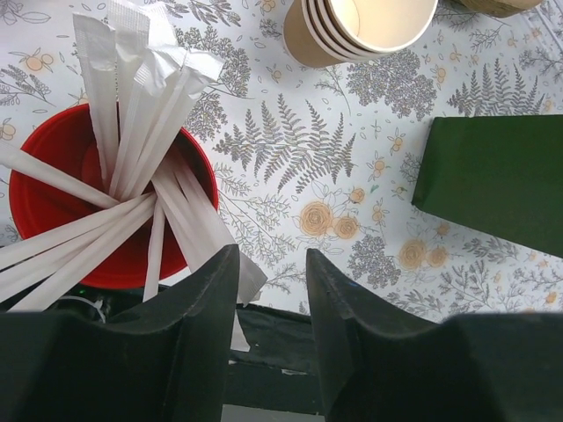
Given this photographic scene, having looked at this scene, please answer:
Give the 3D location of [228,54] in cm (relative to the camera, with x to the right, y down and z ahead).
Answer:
(-4.5, -15.4, 33.1)

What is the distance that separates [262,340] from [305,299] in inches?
2.75

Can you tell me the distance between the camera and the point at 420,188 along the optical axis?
1.357 feet

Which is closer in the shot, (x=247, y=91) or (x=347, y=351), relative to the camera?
(x=347, y=351)

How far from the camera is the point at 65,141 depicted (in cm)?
21.9

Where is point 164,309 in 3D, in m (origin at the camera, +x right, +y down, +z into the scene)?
(-0.025, 0.022, 0.080)

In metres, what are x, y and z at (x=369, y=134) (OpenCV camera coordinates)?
(0.108, -0.091, 0.391)

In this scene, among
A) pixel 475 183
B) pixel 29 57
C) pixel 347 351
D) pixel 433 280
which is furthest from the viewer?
pixel 433 280

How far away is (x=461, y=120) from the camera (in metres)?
0.365

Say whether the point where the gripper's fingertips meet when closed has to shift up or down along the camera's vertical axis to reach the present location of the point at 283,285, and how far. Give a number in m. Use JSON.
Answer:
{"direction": "down", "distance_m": 0.064}

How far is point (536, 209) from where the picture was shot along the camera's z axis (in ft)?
0.913

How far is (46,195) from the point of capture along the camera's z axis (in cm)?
20.1

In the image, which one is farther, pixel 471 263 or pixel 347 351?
pixel 471 263

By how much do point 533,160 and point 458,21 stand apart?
21.0 cm

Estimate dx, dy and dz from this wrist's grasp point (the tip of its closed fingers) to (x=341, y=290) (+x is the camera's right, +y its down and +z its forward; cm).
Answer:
(2.0, 0.3, -5.5)

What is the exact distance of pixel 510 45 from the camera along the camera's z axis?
0.424 metres

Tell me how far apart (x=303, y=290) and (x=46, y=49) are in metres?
0.343

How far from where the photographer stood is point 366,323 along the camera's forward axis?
6.9 centimetres

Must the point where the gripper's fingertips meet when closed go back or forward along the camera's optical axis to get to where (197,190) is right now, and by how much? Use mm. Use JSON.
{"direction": "forward", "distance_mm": 63}

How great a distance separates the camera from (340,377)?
7.6 cm

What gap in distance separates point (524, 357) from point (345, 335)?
42mm

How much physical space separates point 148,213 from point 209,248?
79 mm

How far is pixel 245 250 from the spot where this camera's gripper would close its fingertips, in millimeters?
229

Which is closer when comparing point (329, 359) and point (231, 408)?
point (329, 359)

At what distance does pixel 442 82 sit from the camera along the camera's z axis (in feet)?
1.333

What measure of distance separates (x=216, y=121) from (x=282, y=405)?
1.151 feet

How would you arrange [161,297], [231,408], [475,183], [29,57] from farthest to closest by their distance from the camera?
[231,408], [475,183], [29,57], [161,297]
